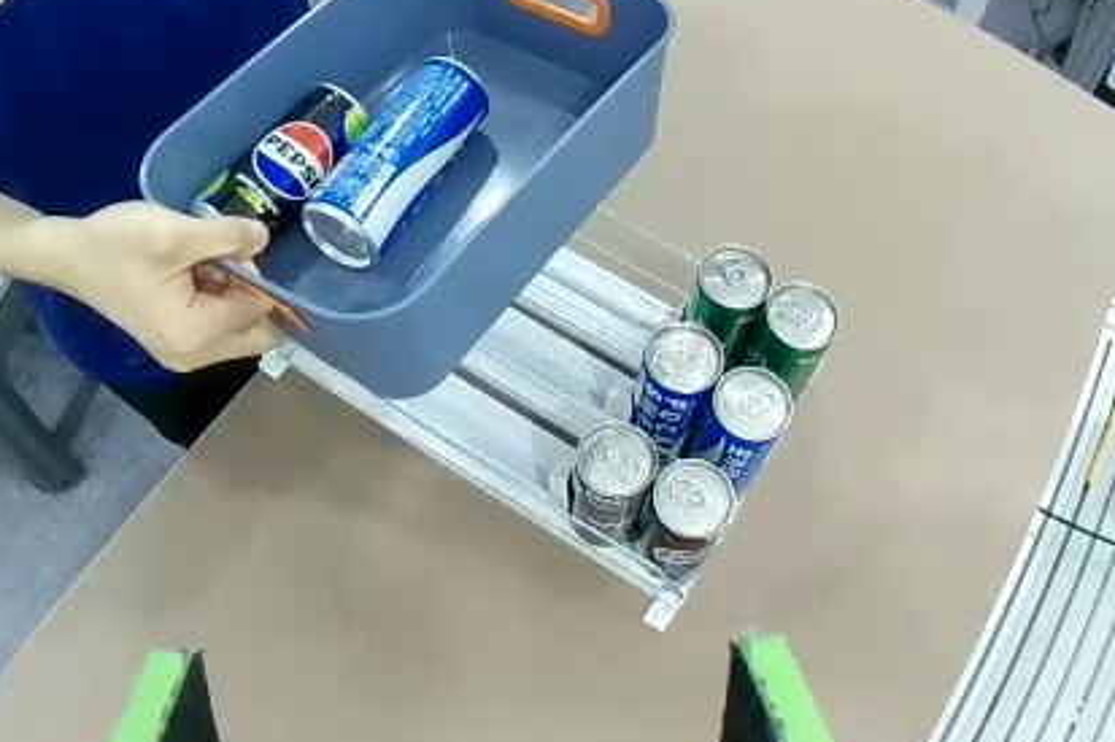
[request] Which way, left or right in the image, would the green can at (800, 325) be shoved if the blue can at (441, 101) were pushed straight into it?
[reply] right
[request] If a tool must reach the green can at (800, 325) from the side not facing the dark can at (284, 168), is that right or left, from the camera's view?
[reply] right
